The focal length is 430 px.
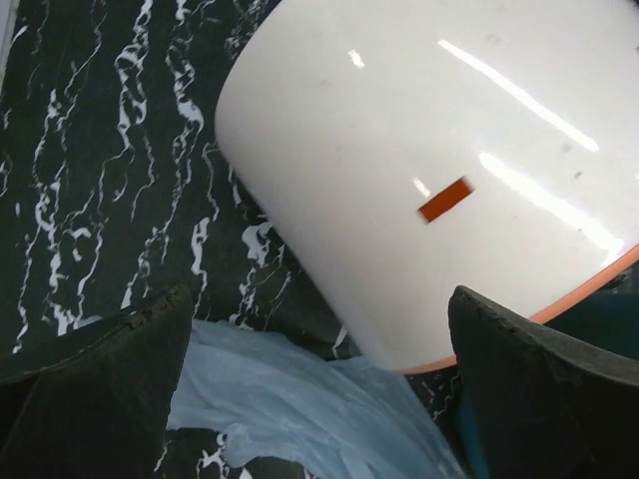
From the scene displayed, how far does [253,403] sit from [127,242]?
192 mm

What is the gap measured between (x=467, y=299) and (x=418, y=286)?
2.10 inches

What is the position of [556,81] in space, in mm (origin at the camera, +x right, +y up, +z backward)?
(92, 62, -165)

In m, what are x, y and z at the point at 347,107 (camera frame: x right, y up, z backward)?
(0.012, 0.055, -0.181)

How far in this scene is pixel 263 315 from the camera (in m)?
0.398

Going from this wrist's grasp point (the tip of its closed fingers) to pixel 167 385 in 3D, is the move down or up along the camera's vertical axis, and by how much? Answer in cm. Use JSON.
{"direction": "down", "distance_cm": 2.4}

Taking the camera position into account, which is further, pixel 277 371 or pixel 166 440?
pixel 166 440

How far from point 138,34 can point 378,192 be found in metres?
0.357

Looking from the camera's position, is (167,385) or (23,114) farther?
(23,114)

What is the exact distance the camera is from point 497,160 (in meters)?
0.163

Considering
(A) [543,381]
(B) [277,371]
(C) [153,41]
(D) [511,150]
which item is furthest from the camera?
(C) [153,41]

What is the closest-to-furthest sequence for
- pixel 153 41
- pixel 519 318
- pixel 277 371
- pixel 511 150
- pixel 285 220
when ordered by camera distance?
1. pixel 519 318
2. pixel 511 150
3. pixel 285 220
4. pixel 277 371
5. pixel 153 41

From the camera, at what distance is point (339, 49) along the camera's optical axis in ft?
0.583

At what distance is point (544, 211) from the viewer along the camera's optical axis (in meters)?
0.160

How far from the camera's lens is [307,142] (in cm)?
19.5

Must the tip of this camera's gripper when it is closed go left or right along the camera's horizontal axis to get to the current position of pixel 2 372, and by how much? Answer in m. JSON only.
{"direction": "left", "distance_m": 0.055}

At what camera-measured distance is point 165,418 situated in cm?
12.7

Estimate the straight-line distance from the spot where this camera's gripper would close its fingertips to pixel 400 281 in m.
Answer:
0.052

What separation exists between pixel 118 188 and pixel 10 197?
0.098 metres

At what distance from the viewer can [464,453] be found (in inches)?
14.07

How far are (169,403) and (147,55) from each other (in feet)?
1.263

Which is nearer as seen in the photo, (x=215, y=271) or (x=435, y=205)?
(x=435, y=205)

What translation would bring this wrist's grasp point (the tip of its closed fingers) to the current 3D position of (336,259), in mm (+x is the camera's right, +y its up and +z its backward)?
(9, 9, -62)

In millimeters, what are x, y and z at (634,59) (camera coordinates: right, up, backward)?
(128, 73, -172)

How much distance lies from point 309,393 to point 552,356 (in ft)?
0.864

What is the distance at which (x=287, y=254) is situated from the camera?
0.404 meters

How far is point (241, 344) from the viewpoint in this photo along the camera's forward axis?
0.328 metres
